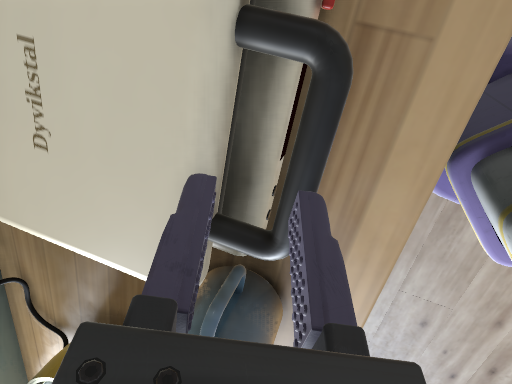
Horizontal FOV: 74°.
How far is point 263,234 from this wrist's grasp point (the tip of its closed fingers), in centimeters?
4.9

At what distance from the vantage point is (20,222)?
211mm

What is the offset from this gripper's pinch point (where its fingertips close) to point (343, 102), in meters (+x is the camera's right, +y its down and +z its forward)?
(0.035, -0.038, 0.003)

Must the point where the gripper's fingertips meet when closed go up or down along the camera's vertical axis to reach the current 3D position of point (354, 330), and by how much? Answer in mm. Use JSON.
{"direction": "down", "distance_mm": 31}

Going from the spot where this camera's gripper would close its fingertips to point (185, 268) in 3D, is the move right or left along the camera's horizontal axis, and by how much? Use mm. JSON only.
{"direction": "left", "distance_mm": 18}

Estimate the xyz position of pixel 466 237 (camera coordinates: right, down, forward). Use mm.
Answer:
(706, 153, 1144)

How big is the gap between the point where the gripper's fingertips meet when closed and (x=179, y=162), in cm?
4.4

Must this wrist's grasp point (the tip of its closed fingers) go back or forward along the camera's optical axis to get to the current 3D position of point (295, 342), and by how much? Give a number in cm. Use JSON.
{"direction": "back", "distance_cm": 3.6}

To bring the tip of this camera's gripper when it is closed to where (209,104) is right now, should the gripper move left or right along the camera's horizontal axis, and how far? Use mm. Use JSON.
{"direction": "left", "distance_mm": 19}

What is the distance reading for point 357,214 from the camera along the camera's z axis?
25.2cm

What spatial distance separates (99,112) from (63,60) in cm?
2.6

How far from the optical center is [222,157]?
16.3 cm

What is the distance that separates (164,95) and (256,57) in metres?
0.06

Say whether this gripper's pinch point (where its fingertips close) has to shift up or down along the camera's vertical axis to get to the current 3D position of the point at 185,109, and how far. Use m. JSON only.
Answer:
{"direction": "up", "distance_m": 0.037}

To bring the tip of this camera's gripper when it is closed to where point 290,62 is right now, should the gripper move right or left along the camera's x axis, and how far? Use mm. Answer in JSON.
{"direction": "right", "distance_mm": 19}

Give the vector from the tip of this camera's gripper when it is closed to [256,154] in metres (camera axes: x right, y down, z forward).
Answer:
(0.001, -0.025, 0.072)

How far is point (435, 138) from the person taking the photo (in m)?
0.21

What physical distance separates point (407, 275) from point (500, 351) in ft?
1.51

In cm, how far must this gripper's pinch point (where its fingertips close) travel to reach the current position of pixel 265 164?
7.8

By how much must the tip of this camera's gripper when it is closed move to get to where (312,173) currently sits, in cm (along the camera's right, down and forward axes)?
(2.5, -1.1, 1.6)
